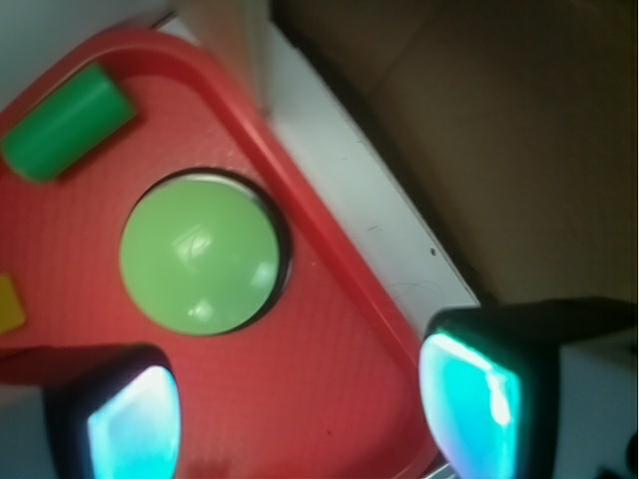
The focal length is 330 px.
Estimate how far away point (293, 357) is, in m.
0.18
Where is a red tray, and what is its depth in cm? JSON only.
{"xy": [305, 393], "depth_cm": 18.8}
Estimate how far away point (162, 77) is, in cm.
16.2
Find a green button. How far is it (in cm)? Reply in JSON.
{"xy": [201, 263], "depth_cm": 13.9}
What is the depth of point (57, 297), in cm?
16.7
